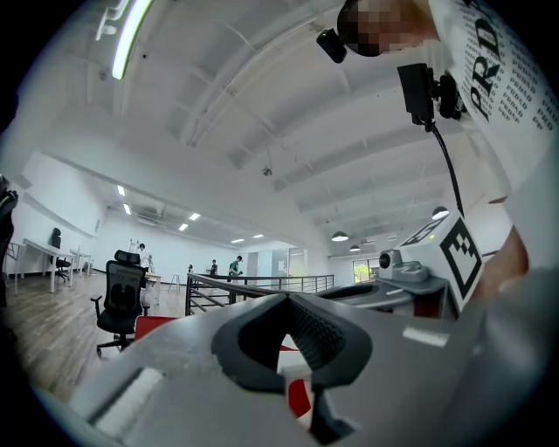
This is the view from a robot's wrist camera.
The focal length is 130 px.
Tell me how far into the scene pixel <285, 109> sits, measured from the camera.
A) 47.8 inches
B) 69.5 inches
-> B
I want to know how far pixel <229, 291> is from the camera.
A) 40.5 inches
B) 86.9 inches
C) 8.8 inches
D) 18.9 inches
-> A
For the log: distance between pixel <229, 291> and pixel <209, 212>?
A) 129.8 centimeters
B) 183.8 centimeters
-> B
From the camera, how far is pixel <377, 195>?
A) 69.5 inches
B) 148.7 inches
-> B
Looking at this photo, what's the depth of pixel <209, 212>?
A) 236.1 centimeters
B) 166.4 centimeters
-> A
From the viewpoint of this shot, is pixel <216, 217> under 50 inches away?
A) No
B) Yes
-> A
